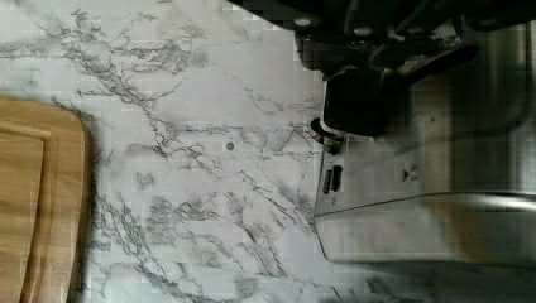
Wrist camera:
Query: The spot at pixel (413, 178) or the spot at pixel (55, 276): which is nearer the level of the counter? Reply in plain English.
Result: It's the spot at pixel (55, 276).
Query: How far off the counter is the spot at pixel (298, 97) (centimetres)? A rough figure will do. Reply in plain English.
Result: Its height is 0 centimetres.
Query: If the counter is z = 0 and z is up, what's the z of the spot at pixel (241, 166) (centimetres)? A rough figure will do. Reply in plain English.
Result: It's 0 centimetres up.
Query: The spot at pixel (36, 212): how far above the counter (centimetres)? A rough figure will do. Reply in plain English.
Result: Its height is 2 centimetres.
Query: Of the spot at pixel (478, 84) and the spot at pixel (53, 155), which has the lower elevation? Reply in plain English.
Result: It's the spot at pixel (53, 155).
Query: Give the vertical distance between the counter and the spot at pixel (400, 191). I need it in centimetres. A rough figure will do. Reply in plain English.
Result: It's 13 centimetres up.
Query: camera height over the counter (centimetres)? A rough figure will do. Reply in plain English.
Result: It's 28 centimetres up.
